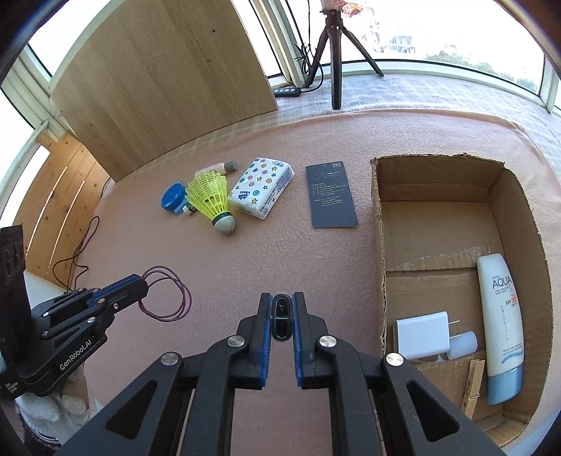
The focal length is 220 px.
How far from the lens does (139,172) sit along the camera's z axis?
47.1cm

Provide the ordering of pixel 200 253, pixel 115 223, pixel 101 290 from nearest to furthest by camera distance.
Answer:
1. pixel 101 290
2. pixel 200 253
3. pixel 115 223

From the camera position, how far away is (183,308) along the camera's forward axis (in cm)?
24.5

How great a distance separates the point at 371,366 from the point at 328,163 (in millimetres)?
248

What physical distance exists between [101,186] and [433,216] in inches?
34.18

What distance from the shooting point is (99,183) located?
0.527 metres

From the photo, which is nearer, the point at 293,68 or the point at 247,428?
the point at 247,428

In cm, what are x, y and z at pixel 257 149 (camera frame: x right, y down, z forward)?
(-3.8, -15.2, 32.3)

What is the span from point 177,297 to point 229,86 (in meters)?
0.377

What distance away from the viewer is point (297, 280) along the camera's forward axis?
0.705 ft

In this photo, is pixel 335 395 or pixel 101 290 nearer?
pixel 335 395

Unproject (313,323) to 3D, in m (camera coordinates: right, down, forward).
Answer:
(0.014, 0.035, 0.091)

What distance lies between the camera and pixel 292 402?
164mm

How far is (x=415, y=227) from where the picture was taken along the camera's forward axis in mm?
189

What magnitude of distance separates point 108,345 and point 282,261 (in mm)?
359

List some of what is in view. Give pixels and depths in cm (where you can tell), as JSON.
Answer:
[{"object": "pink felt-like cloth", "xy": [245, 253], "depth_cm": 24.8}, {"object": "flat dark grey printed card", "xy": [331, 196], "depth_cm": 24.1}, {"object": "open brown cardboard box", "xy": [377, 224]}, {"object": "round blue tape measure", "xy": [172, 198], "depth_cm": 31.4}, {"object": "yellow plastic shuttlecock", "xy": [210, 200], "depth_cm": 25.3}]

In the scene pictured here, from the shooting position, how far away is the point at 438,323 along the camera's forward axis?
13.0 cm

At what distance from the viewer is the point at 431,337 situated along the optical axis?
0.418 feet
